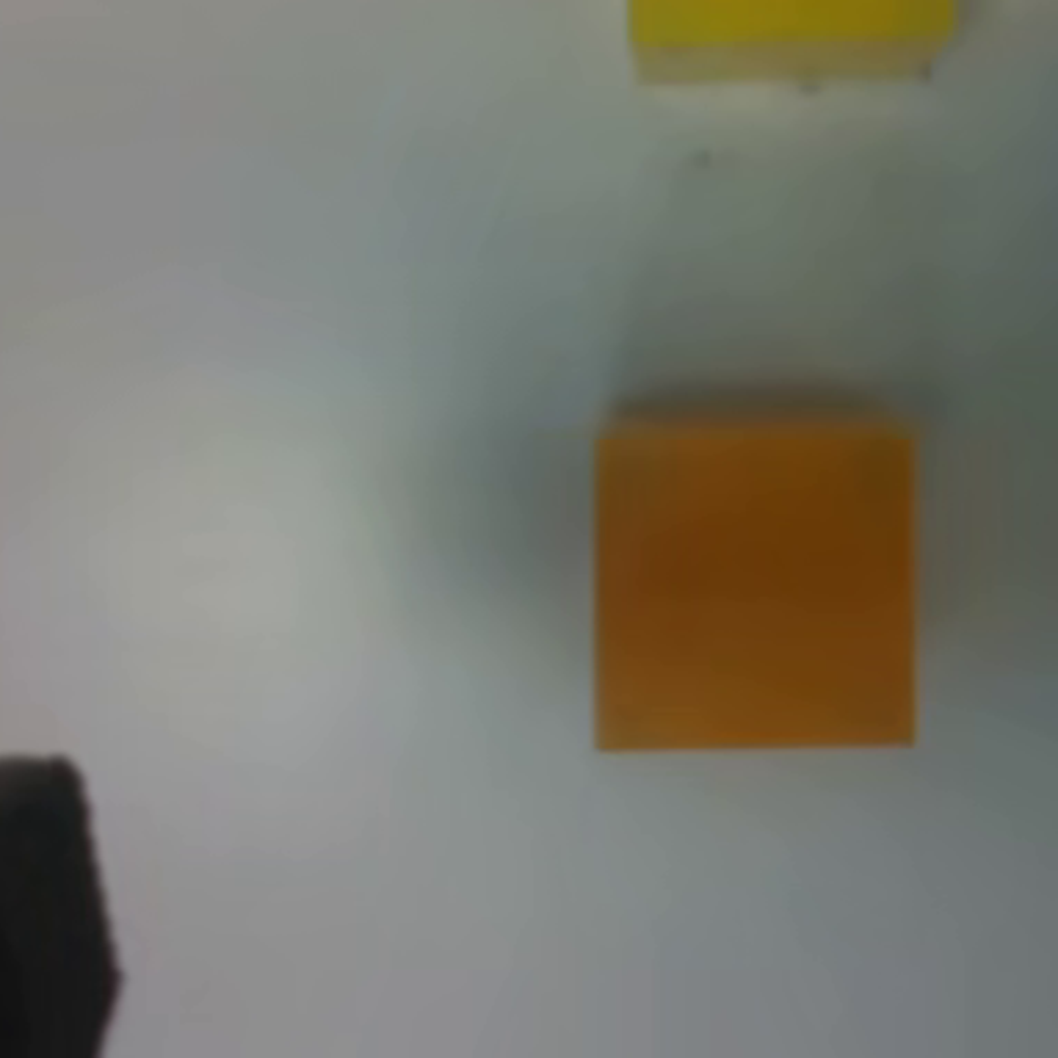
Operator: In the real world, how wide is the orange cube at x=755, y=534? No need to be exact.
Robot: 4 cm
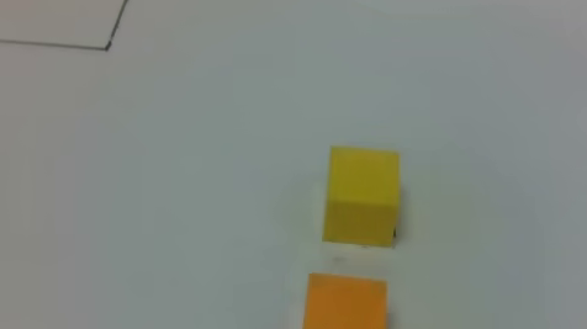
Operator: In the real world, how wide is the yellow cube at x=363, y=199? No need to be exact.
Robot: 4 cm
